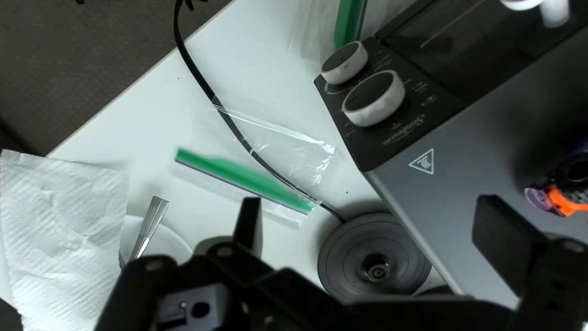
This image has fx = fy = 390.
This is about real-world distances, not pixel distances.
What is the Euclidean distance between pixel (272, 48) and pixel (316, 11)?
The real-world distance between pixel (272, 48) and pixel (316, 11) is approximately 5.7 centimetres.
Which would the camera see as farther away: the tabletop near (146, 126) or pixel (493, 239)?
In terms of distance to the camera, between the tabletop near (146, 126) and pixel (493, 239) the larger belongs to the tabletop near (146, 126).
